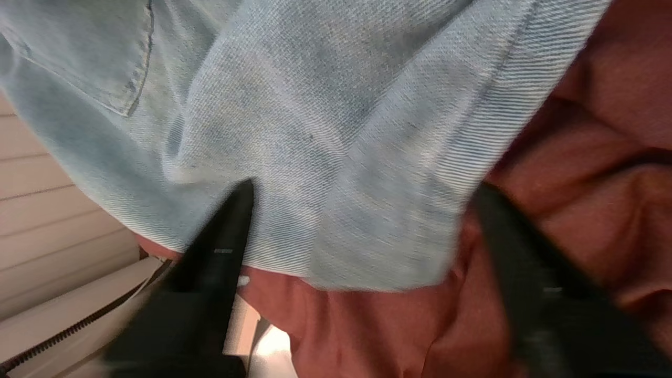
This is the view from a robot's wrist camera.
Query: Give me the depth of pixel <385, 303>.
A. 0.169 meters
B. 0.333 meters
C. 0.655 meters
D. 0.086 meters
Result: A.
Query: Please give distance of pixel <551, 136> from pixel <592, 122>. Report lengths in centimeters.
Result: 1.1 centimeters
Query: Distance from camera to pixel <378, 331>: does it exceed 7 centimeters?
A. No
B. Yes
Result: B.
